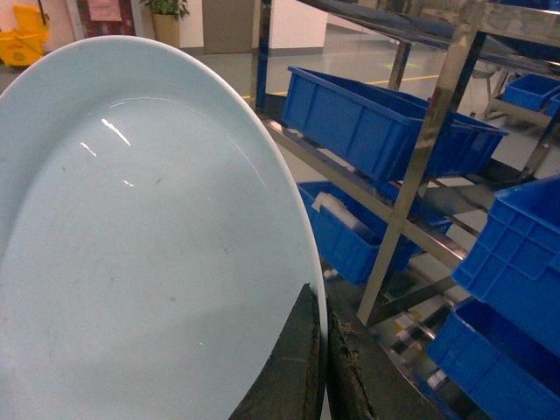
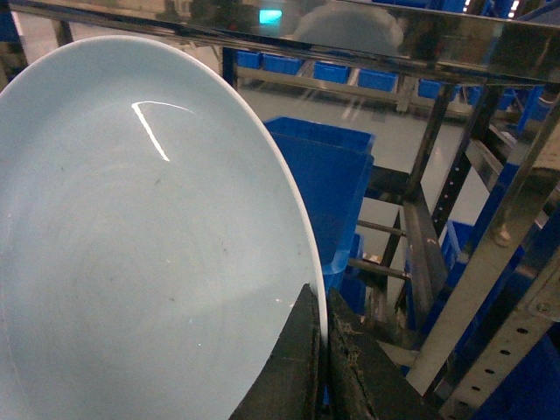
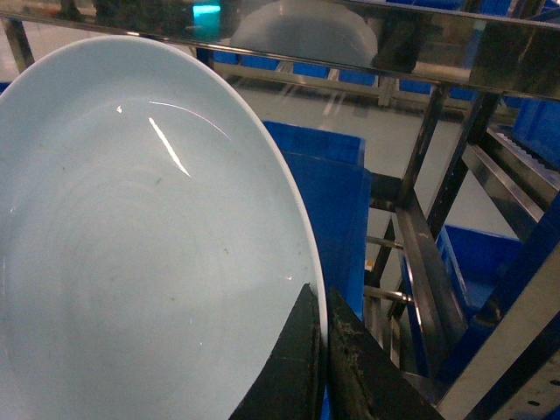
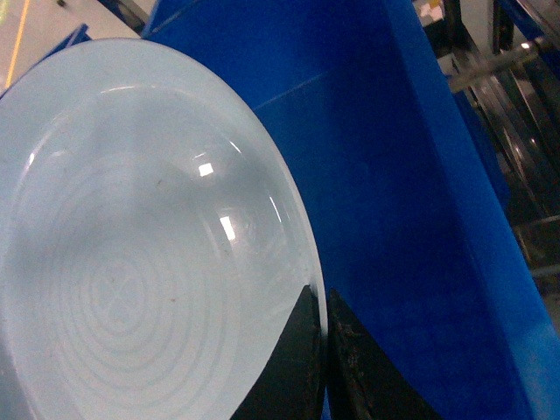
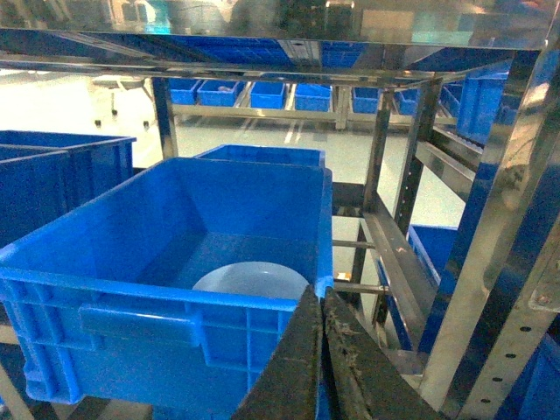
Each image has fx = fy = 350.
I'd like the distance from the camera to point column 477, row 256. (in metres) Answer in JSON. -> {"value_m": 0.336}
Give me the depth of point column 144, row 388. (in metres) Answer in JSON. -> {"value_m": 0.349}
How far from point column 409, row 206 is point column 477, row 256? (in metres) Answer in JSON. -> {"value_m": 0.752}
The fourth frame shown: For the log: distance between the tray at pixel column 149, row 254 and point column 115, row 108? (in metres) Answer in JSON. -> {"value_m": 0.058}
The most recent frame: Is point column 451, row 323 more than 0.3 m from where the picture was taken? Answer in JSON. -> {"value": true}
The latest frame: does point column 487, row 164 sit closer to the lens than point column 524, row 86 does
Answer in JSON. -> {"value": false}
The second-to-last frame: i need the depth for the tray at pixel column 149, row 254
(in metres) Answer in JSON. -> {"value_m": 0.131}
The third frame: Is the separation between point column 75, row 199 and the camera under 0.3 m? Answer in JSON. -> {"value": true}
